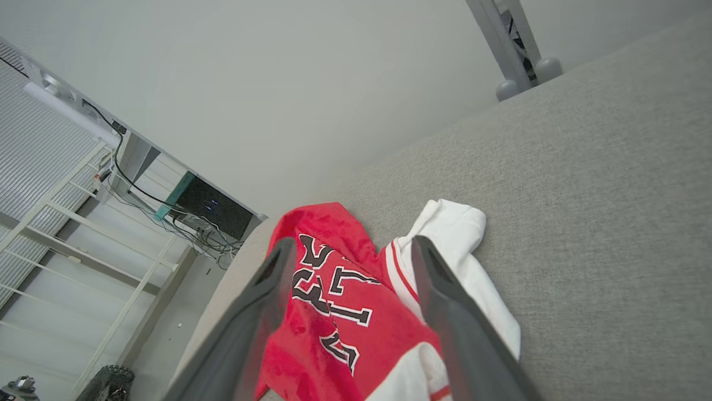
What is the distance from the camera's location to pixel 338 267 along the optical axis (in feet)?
0.890

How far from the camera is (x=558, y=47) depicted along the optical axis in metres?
0.482

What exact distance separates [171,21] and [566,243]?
808 millimetres

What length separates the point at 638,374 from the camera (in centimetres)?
12.7

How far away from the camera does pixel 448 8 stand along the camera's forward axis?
47.2 cm

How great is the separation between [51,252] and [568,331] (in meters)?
2.413

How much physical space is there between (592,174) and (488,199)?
0.074m

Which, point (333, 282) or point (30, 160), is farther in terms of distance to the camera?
point (30, 160)

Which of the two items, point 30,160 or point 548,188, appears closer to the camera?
point 548,188

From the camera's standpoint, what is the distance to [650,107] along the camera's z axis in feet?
0.681

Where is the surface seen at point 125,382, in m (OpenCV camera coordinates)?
(-1.318, 1.039, 1.555)

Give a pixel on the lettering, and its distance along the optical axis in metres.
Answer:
[335, 309], 0.243 metres

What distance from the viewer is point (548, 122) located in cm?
26.9

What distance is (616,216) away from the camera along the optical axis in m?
0.175

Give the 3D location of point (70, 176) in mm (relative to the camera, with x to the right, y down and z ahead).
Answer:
(-1714, -142, 1613)

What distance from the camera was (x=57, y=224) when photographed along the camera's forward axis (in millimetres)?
1600

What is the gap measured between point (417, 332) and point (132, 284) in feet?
7.597
